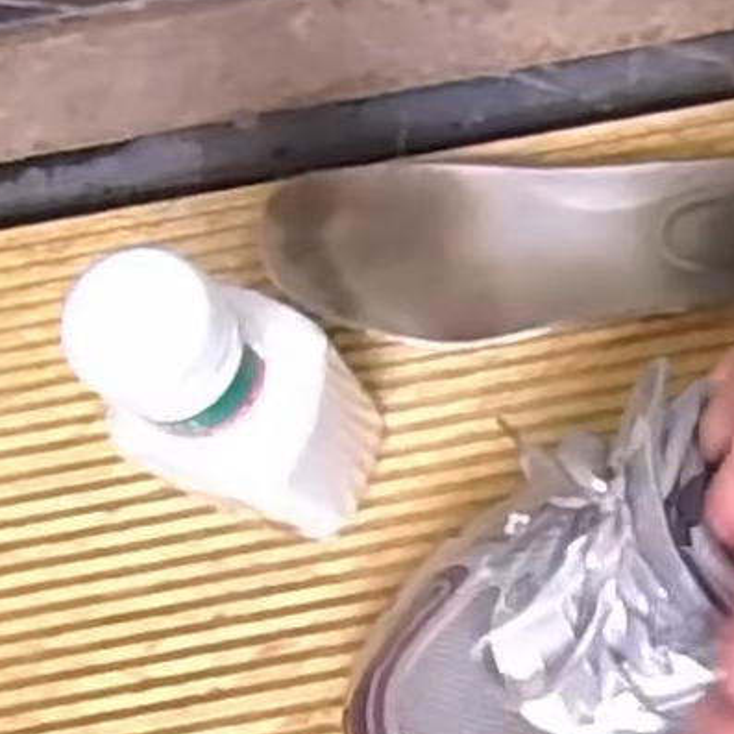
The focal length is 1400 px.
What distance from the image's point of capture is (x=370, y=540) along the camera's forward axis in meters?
0.54

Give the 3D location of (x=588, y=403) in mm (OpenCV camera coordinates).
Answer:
(86, 15, 542)

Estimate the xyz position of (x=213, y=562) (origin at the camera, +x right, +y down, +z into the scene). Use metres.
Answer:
(-0.057, 0.074, 0.552)

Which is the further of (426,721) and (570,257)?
(570,257)

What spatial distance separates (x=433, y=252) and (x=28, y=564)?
0.19m

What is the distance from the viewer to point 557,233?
0.55 meters

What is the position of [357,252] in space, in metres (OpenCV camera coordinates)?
(-0.003, -0.045, 0.548)

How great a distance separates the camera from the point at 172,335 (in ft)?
1.20

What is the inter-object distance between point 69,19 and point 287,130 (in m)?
0.11

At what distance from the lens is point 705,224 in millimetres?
539

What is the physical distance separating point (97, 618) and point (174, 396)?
0.678 ft

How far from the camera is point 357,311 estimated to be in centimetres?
54.6

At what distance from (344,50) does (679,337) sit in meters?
0.19

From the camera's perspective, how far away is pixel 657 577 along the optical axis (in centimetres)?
43.6

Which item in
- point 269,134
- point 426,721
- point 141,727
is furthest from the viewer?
point 269,134

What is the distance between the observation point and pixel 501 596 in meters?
0.47

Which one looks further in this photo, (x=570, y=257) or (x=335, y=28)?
(x=335, y=28)

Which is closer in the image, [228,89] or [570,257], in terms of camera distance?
[570,257]

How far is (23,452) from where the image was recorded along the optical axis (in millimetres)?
569

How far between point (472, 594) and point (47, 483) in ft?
0.59

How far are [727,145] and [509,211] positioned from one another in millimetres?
95

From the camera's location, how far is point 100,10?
2.013ft

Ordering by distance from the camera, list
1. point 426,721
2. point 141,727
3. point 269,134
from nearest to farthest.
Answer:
point 426,721
point 141,727
point 269,134
